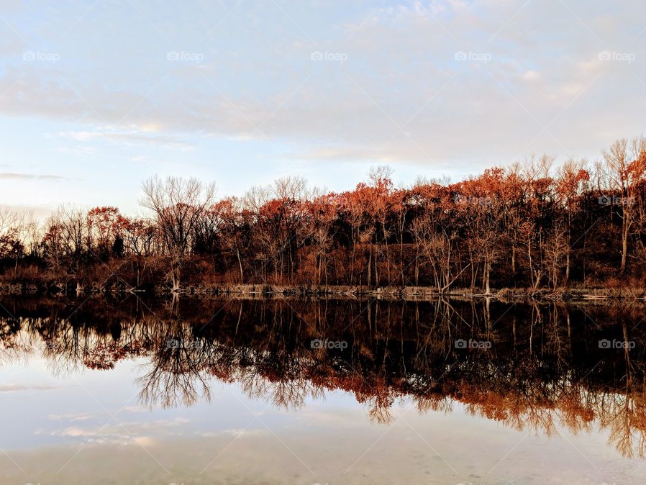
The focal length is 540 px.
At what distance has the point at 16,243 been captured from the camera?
61.5 metres

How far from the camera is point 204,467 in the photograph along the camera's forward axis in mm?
7604

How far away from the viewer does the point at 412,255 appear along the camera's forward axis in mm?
59051

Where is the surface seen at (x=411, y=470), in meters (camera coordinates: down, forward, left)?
(3.19, 7.56, -1.23)

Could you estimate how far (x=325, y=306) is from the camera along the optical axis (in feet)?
116

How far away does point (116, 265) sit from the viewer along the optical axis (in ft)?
175

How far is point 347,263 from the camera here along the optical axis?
59.0 meters

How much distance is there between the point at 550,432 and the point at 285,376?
6.61m

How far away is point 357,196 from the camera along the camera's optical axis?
65.3m

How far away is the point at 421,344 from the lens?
19.2 metres

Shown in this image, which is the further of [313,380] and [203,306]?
[203,306]

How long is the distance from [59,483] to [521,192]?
174 ft

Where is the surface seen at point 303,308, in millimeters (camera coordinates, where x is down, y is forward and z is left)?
(4065, 33407, 1227)

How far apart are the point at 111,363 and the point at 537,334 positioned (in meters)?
15.9

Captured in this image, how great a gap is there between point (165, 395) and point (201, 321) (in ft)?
46.1

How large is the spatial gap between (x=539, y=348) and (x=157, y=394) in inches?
500

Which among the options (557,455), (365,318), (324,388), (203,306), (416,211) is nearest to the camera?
(557,455)

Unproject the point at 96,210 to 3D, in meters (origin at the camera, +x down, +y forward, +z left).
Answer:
(-4.65, 78.41, 33.04)

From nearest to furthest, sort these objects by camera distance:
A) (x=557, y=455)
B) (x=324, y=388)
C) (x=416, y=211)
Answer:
(x=557, y=455), (x=324, y=388), (x=416, y=211)

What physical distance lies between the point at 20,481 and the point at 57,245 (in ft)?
186

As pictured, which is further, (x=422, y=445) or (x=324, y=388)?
(x=324, y=388)

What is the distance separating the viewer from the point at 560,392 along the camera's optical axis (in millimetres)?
12191

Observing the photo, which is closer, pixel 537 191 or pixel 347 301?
pixel 347 301
